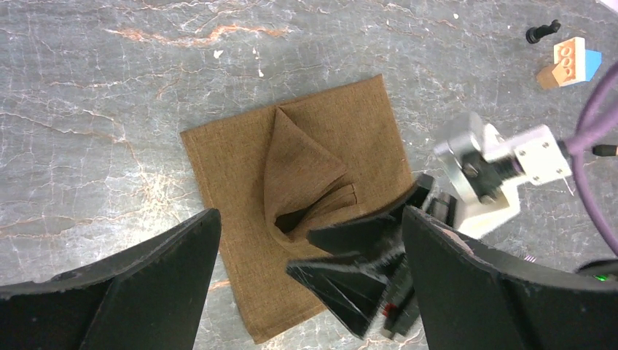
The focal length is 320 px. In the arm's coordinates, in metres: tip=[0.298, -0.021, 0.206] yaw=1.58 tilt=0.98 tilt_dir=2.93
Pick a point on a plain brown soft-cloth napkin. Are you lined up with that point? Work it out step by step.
Plain brown soft-cloth napkin: pixel (299, 162)
Going straight down, the gripper lands at: (253, 204)
Offset right in the picture ≈ 0.048 m
Offset up in the picture ≈ 0.046 m
Picture right, in the arm's axes = (cos(yaw), sin(yaw)) = (cos(1.58), sin(1.58)) = (-0.009, 1.000)
Picture up, in the arm's axes = (-sin(yaw), cos(yaw)) = (-1.000, -0.009)
Move = offset right * picture right + offset up * picture up = 0.048 * (-0.009, 1.000) + 0.046 * (-1.000, -0.009) = (-0.046, 0.048) m
New position = tip + move = (0.298, -0.021) + (-0.046, 0.048) = (0.252, 0.027) m
Distance to move = sqrt((-0.046)^2 + 0.048^2) = 0.066 m
Lined up (within 0.02 m)? 0.066 >= 0.02, so no
